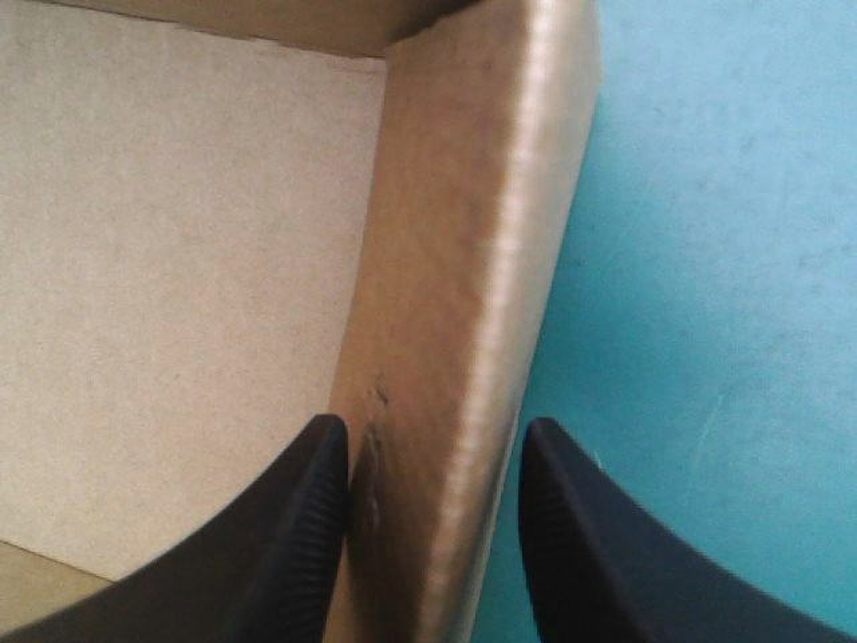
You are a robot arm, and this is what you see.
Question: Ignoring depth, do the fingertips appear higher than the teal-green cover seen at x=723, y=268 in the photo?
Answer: no

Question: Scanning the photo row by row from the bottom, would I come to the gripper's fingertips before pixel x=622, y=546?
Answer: no

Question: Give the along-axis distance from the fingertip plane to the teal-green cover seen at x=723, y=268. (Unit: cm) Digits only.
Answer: 5.4

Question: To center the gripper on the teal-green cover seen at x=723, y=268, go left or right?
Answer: right

